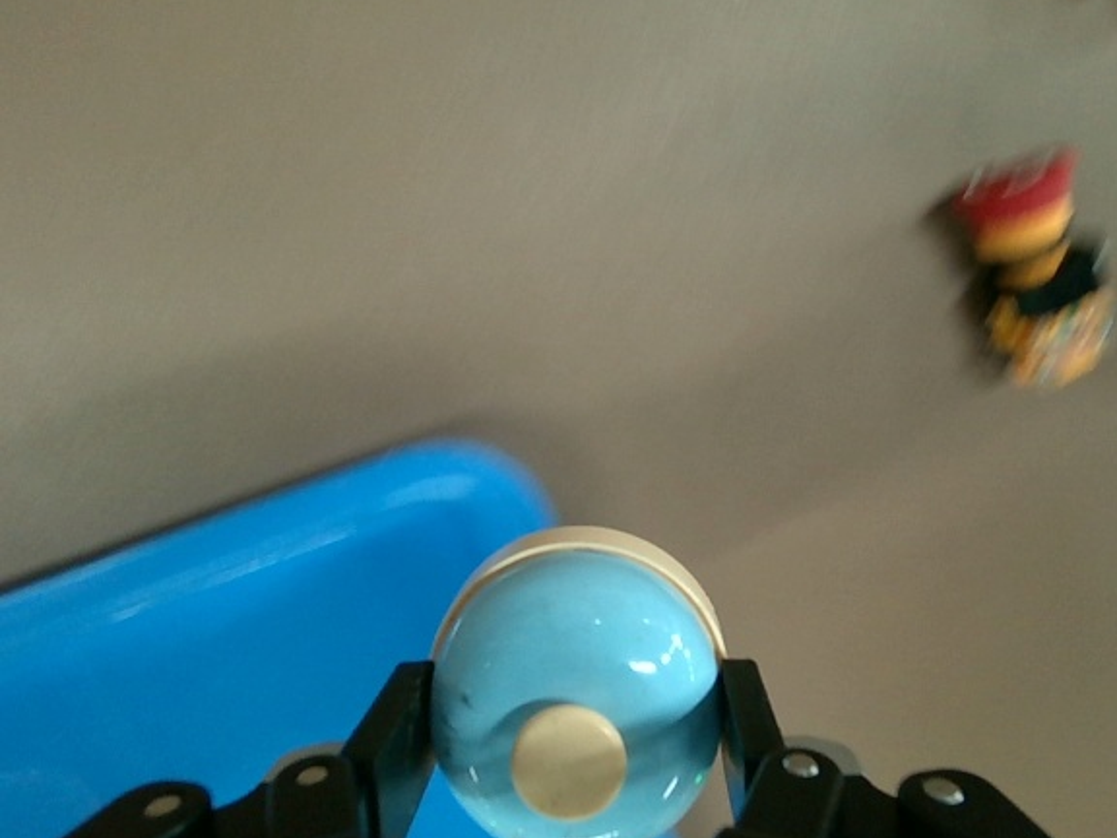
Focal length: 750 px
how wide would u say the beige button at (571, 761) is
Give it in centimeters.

Best guess: 1.9cm.

